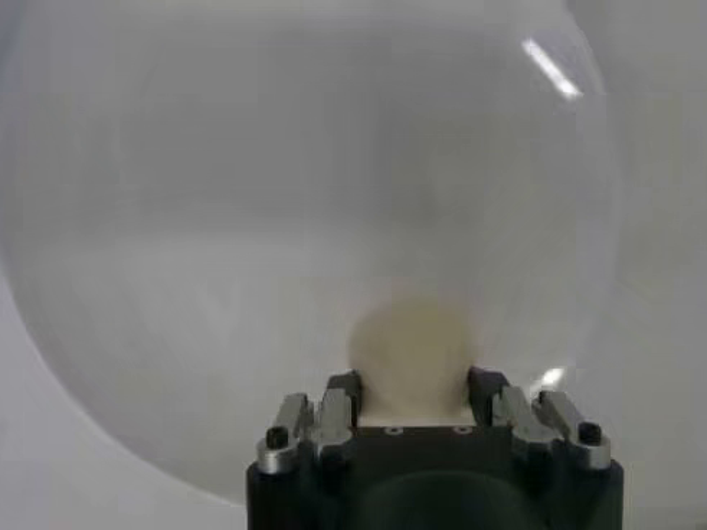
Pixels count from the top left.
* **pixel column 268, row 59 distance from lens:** 24.3 cm.
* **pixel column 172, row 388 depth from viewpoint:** 25.3 cm.
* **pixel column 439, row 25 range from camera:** 24.9 cm.
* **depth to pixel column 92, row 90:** 22.5 cm.
